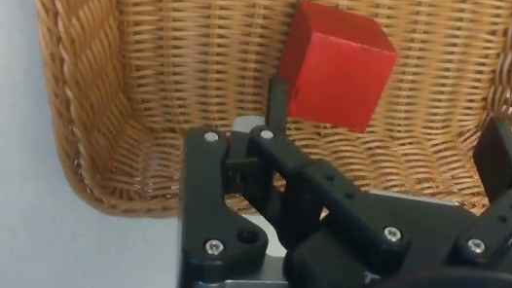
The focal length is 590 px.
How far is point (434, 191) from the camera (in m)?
0.396
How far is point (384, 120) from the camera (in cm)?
40.3
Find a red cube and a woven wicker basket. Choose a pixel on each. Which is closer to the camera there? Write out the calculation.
Red cube: pixel (336, 66), depth ≈ 31.6 cm
Woven wicker basket: pixel (117, 96), depth ≈ 35.2 cm
Comparison: 31.6 < 35.2
Answer: red cube
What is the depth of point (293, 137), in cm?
39.2
